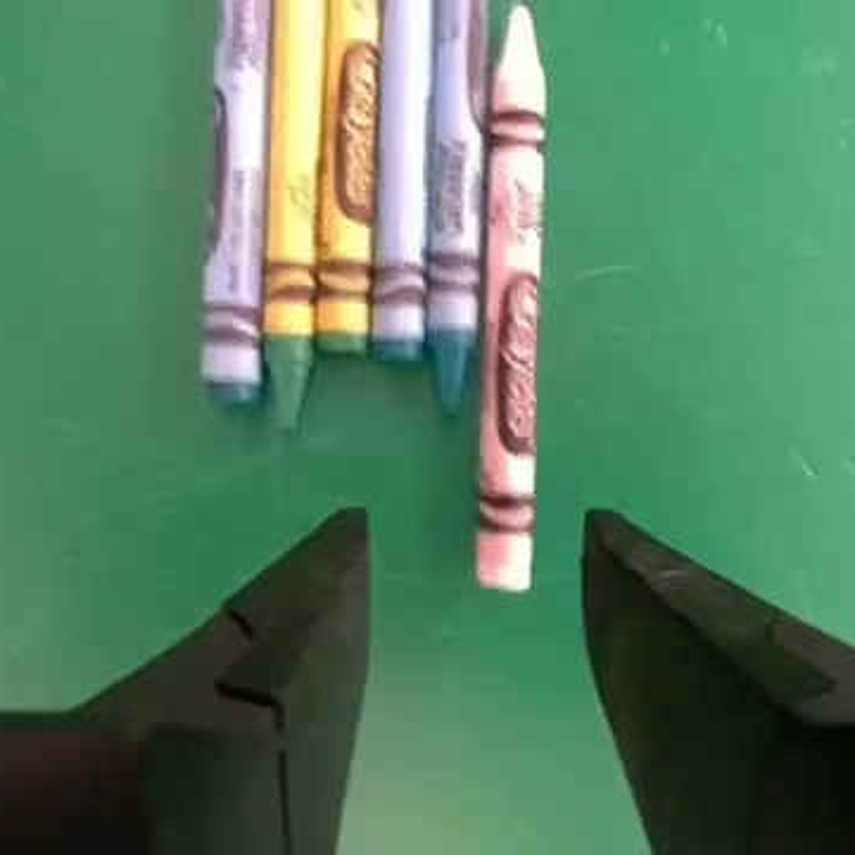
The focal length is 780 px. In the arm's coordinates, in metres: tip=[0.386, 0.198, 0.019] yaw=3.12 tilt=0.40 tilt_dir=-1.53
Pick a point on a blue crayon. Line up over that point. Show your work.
Blue crayon: pixel (457, 169)
Going straight down, the gripper lands at: (489, 547)
Offset right in the image ≈ -0.005 m
Offset up in the image ≈ 0.058 m
Image right, in the arm's axes = (cos(yaw), sin(yaw)) = (cos(3.12), sin(3.12)) = (-1.000, 0.022)
Image up, in the arm's axes = (-sin(yaw), cos(yaw)) = (-0.022, -1.000)
Move = offset right · image right + offset up · image up = -0.005 · (-1.000, 0.022) + 0.058 · (-0.022, -1.000) = (0.004, -0.058) m
New position = tip + move = (0.386, 0.198) + (0.004, -0.058) = (0.390, 0.140) m
Distance to move = √(0.004² + (-0.058)²) = 0.058 m
Lined up before the move (within 0.02 m)? 0.058 ≥ 0.02, so no
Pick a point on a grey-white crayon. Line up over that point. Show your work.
Grey-white crayon: pixel (236, 236)
Going straight down, the gripper lands at: (489, 547)
Offset right in the image ≈ -0.038 m
Offset up in the image ≈ 0.047 m
Image right, in the arm's axes = (cos(yaw), sin(yaw)) = (cos(3.12), sin(3.12)) = (-1.000, 0.022)
Image up, in the arm's axes = (-sin(yaw), cos(yaw)) = (-0.022, -1.000)
Move = offset right · image right + offset up · image up = -0.038 · (-1.000, 0.022) + 0.047 · (-0.022, -1.000) = (0.037, -0.048) m
New position = tip + move = (0.386, 0.198) + (0.037, -0.048) = (0.423, 0.150) m
Distance to move = √(0.037² + (-0.048)²) = 0.061 m
Lined up before the move (within 0.02 m)? 0.061 ≥ 0.02, so no
